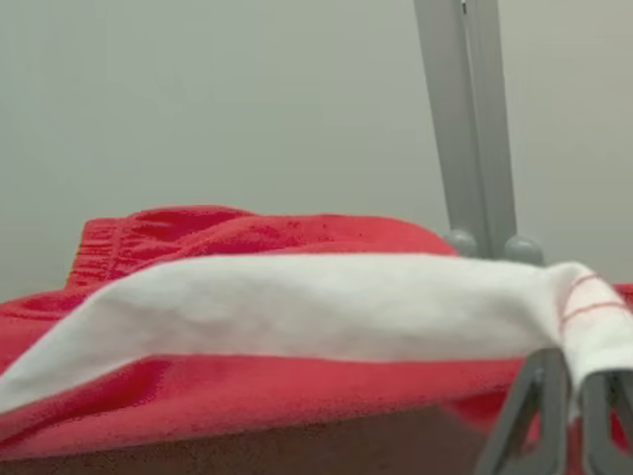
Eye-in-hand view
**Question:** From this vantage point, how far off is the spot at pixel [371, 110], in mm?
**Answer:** 696 mm

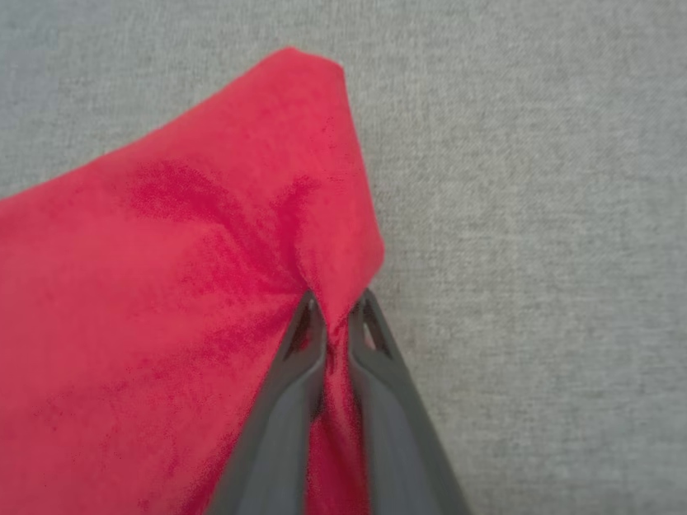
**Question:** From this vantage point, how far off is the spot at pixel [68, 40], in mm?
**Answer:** 155 mm

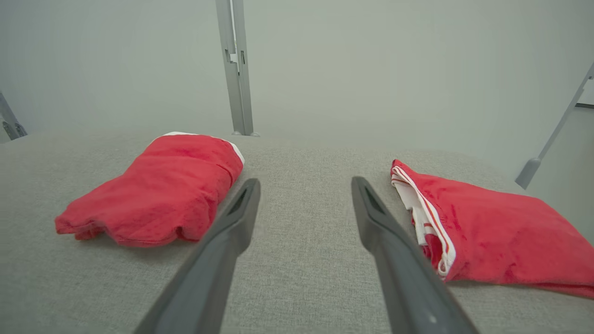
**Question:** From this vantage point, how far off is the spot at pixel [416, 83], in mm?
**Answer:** 643 mm

